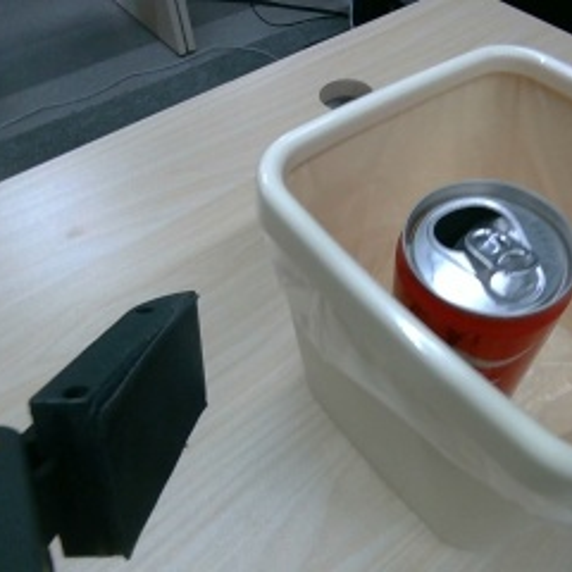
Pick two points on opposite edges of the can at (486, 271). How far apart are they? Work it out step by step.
True size ~ 5.4 cm
Opposite edges: (408, 221), (559, 318)
Apparent size = sqrt((559 - 408)**2 + (318 - 221)**2) = 179 px
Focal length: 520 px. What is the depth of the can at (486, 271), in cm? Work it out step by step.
Distance from the camera = focal length * true size / apparent size = 520 * 5.4 / 179 = 15.7 cm
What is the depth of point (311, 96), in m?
0.456
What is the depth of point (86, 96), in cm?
151.6
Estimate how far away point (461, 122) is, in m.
0.249
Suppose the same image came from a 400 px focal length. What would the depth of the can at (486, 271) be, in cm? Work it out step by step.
Distance from the camera = focal length * true size / apparent size = 400 * 5.4 / 179 = 12.1 cm
